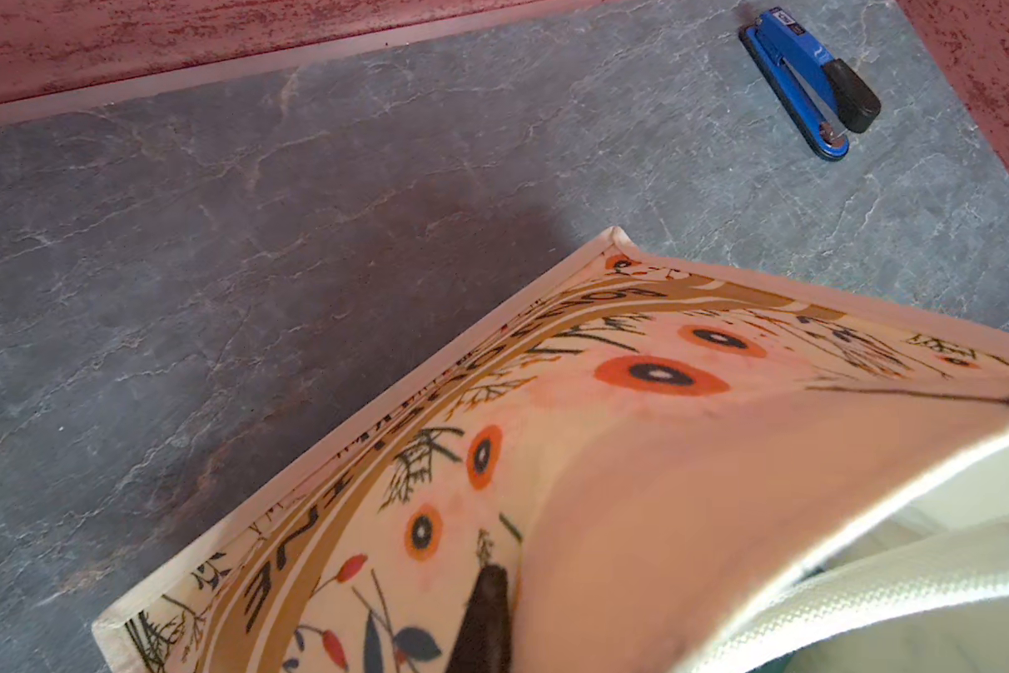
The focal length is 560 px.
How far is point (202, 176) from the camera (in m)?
0.421
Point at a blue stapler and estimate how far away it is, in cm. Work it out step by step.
Location: (828, 102)
Edge pixels: (762, 14), (852, 133)
Apparent span = sqrt((852 - 762)^2 + (133 - 14)^2) = 149 px
Physical span ≈ 14.2 cm
Depth = focal length * physical span / apparent span = 560 * 14.2 / 149 = 53.4 cm
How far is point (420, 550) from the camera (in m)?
0.131
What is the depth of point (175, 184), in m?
0.414
